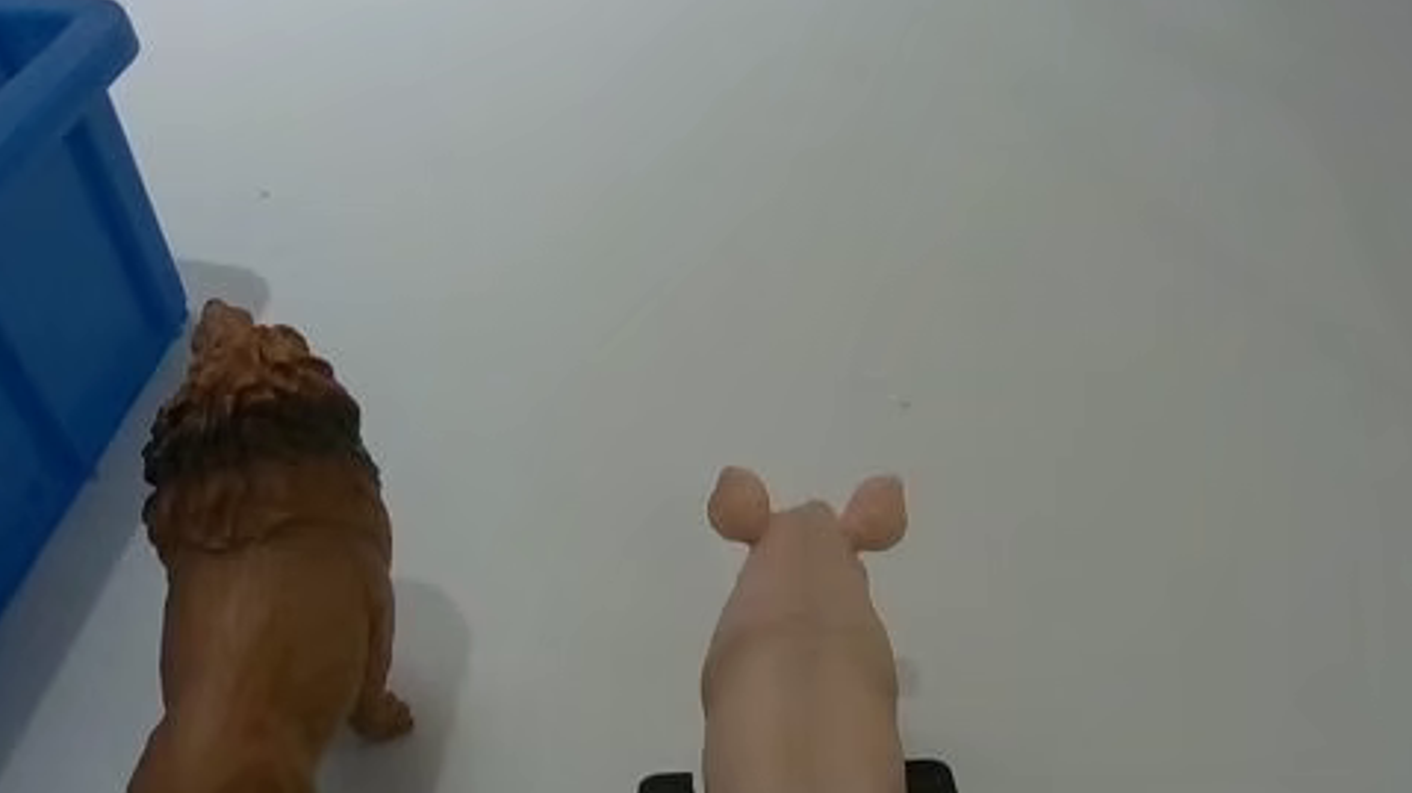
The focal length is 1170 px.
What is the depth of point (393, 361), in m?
0.273
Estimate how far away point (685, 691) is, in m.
0.215
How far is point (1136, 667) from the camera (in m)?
0.221
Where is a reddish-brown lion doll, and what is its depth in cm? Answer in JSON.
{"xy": [260, 632], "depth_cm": 15.8}
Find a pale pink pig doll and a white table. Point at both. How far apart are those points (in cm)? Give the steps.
Pale pink pig doll: pixel (806, 723), depth ≈ 15.4 cm
White table: pixel (1301, 252), depth ≈ 31.1 cm
Offset across the image ≈ 17.0 cm
Depth offset = 31.1 − 15.4 = 15.7 cm
Straight-line distance = √(offset across the image² + depth offset²) = √(17.0² + 15.7²) = 23.1 cm
